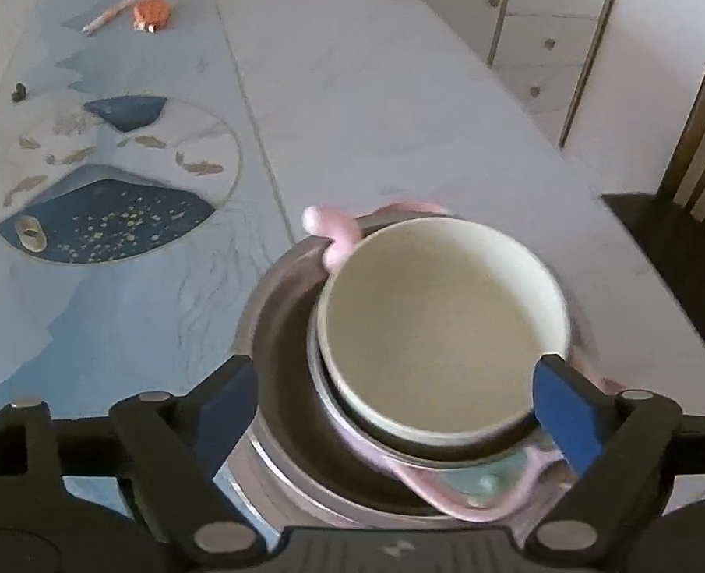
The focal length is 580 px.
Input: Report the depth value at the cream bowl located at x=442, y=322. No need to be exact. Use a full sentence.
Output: The cream bowl located at x=442, y=322 lies at roughly 26cm from the camera.
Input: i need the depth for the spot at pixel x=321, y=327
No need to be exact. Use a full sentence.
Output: The image puts the spot at pixel x=321, y=327 at a depth of 25cm.
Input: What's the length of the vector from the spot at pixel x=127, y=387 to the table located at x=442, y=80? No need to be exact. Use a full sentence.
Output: Taking depth into account, the spot at pixel x=127, y=387 and the table located at x=442, y=80 are 50cm apart.
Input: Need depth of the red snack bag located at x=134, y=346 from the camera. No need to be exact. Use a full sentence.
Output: I'd need a view that shows the red snack bag, and this one doesn't.
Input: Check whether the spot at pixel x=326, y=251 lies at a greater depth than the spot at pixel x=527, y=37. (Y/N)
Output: N
